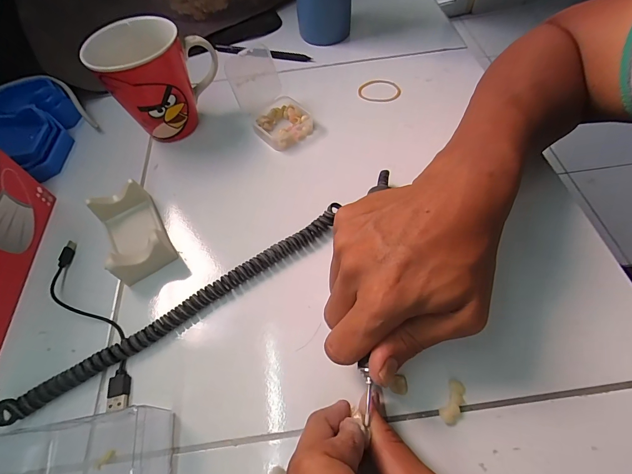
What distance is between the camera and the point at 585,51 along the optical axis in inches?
11.02

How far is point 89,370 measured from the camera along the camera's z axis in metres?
0.24

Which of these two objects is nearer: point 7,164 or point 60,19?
point 7,164

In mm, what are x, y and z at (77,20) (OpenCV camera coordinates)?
(-343, -311, 474)

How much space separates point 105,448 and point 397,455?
0.19 metres

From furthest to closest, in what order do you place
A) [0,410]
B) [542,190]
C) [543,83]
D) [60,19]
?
[60,19] → [542,190] → [543,83] → [0,410]

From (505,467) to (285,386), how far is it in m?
0.14

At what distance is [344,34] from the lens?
53.6 cm

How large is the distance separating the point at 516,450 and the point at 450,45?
0.45 metres

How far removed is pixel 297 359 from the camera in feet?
0.79

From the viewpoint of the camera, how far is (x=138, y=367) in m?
0.24

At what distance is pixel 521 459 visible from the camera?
20.1cm

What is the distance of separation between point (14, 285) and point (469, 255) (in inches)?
13.84

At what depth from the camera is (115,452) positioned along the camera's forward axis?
0.22m

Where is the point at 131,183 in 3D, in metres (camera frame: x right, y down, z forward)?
(-0.168, -0.049, 0.300)

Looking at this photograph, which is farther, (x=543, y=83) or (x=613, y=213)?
(x=613, y=213)

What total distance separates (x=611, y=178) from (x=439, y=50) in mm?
1236

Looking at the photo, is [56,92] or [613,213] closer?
[56,92]

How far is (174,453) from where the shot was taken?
215 mm

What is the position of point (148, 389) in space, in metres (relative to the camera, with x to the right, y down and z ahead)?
(-0.120, 0.109, 0.236)

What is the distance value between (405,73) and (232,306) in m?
0.35

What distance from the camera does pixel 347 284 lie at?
0.20 m

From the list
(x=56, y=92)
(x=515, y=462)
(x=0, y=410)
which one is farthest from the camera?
(x=56, y=92)
